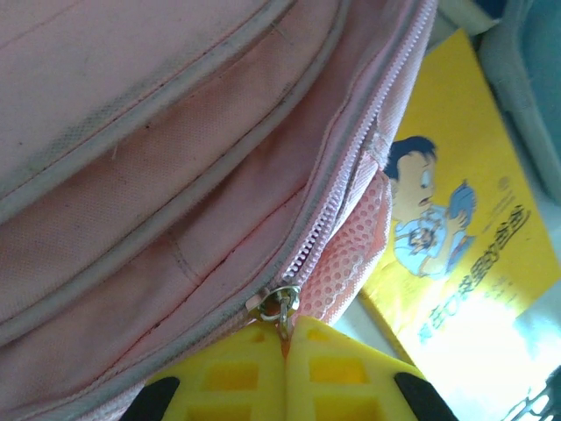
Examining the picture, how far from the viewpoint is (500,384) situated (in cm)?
29.8

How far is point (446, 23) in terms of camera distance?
8.40 inches

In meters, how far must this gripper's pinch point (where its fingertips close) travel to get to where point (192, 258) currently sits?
0.05

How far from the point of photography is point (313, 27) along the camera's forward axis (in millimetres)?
123

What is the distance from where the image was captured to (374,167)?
4.20 inches

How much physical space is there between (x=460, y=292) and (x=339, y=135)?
197 millimetres

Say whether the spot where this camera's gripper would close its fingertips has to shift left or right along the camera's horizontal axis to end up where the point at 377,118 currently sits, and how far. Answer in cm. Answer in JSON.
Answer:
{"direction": "right", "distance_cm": 2.7}

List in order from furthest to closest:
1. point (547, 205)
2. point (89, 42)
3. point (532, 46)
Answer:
point (547, 205)
point (532, 46)
point (89, 42)

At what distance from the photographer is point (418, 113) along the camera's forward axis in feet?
0.66

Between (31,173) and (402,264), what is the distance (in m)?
0.19

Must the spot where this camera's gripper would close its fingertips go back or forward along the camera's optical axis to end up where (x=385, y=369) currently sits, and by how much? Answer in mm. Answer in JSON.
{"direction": "back", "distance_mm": 28}

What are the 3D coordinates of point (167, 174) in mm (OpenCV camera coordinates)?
(-37, -11, 113)

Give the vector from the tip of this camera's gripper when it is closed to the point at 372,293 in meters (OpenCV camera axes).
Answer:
(0.054, 0.016, 0.117)

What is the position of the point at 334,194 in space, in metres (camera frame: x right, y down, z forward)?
(0.015, -0.004, 0.095)

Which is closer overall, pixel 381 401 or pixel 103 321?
pixel 381 401

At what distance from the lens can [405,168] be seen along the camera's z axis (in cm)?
20.4

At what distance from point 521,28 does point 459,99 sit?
60 millimetres

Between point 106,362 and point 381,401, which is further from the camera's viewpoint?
point 106,362

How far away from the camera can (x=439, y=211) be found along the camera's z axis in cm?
21.9

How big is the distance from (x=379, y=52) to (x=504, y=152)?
0.17m

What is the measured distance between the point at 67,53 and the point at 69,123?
2.1 centimetres

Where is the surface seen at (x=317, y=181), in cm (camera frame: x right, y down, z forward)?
(1.0, -0.8, 9.3)

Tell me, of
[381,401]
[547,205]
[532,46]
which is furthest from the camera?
[547,205]

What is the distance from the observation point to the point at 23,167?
10.0 centimetres

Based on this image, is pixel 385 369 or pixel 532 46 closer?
pixel 385 369

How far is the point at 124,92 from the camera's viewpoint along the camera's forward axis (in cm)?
10.4
